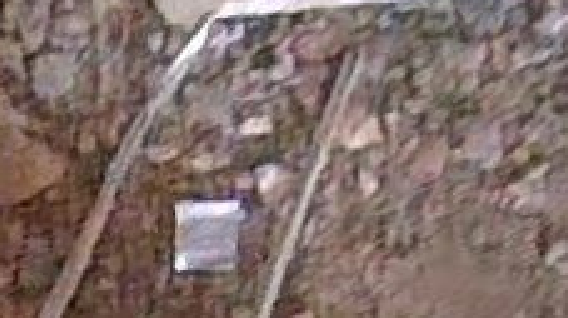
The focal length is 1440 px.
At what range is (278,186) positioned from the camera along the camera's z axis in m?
0.859

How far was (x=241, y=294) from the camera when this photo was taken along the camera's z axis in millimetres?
817

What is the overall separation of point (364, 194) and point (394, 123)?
50 millimetres

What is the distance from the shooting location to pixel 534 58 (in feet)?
3.023

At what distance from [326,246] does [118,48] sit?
0.195 metres

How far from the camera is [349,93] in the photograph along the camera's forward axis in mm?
900

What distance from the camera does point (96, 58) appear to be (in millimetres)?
914

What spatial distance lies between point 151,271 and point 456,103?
22.2 cm

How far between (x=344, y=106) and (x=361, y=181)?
53 millimetres

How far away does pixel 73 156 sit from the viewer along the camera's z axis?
87.1 centimetres

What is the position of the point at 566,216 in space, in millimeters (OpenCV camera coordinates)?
(168, 34, 862)

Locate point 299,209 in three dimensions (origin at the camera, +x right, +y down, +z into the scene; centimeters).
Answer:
(0.9, 3.0, 85.0)

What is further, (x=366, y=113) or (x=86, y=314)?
(x=366, y=113)

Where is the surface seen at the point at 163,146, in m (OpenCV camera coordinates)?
(-0.074, -0.008, 0.879)

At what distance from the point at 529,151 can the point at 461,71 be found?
2.82 inches

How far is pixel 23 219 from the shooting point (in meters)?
0.843

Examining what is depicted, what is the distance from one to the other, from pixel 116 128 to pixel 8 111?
0.068 meters

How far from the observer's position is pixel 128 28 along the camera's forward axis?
0.927 m

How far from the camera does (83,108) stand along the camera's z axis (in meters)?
0.892
